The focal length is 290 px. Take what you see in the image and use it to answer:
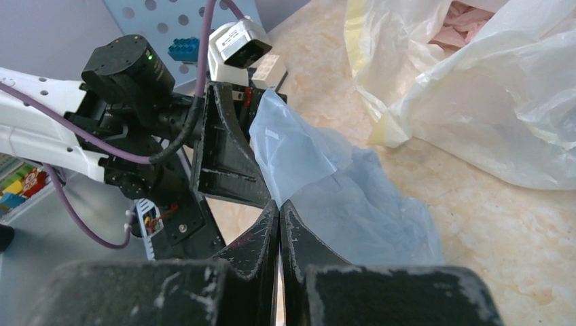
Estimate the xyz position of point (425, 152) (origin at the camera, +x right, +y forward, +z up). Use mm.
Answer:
(192, 410, 18)

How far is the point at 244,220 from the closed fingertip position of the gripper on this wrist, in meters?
0.330

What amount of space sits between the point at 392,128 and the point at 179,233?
1.220 feet

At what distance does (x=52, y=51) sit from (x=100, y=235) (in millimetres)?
365

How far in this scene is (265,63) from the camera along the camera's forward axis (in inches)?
21.93

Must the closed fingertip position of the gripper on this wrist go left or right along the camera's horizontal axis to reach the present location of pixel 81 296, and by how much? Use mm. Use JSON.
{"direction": "left", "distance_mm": 18}

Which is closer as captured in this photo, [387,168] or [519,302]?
[519,302]

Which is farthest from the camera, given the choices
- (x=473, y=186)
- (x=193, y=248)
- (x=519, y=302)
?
(x=193, y=248)

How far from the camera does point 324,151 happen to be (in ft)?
0.526

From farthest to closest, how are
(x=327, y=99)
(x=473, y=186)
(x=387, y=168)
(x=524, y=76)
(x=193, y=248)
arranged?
(x=327, y=99) → (x=193, y=248) → (x=387, y=168) → (x=473, y=186) → (x=524, y=76)

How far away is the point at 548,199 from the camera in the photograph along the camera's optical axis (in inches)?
12.95

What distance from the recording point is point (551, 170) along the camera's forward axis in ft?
0.947

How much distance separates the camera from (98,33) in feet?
1.891

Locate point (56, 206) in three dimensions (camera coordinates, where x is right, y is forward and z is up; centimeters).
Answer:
(-53.1, 66.5, -9.4)

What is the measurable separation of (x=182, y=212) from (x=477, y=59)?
0.464 meters

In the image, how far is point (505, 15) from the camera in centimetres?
23.5

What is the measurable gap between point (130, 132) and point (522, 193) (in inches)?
18.13

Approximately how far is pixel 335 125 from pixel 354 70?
0.093 meters

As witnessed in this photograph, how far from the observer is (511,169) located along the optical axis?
1.071ft

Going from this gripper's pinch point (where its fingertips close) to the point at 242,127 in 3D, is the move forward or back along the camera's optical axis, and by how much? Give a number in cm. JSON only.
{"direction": "forward", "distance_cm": 16.4}

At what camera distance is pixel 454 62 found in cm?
26.1

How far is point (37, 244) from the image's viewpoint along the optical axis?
622 millimetres

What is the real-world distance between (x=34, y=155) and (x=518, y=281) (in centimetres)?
58.0

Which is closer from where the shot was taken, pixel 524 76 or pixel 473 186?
pixel 524 76

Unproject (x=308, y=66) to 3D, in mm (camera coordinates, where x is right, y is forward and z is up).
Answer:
(41, 583, 195)

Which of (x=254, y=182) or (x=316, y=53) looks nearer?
(x=254, y=182)

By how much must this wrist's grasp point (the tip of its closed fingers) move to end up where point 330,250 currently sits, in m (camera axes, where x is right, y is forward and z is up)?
(0.016, -0.064, -0.004)
